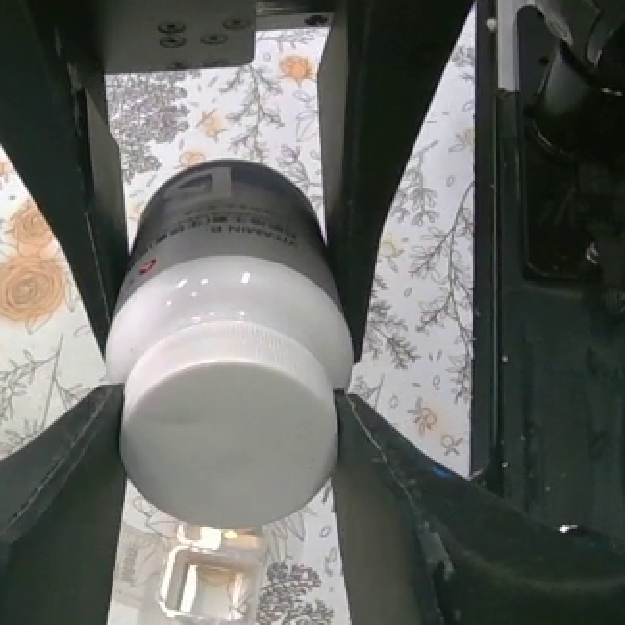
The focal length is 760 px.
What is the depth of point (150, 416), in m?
0.128
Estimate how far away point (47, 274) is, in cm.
41.0
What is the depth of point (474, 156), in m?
0.426
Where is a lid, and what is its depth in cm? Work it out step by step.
Pixel: (227, 439)
Edge pixels: (124, 424), (335, 424)
Span in the image = 335 - 124 = 211 px
Real span ≈ 3.6 cm
Depth = focal length · real span / span in the image = 760 · 3.6 / 211 = 13.0 cm
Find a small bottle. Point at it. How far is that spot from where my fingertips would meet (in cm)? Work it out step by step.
Where the fingertips would meet: pixel (229, 408), depth ≈ 14.9 cm
Small bottle: pixel (227, 343), depth ≈ 12.6 cm
Ahead = object depth - fingertip depth = 12.6 - 14.9 = -2.3 cm
Right of the fingertips ≈ 0.0 cm
Down from the fingertips ≈ -1.4 cm
Distance = √(ahead² + right² + down²) = √((-2.3)² + 0.0² + (-1.4)²) = 2.7 cm
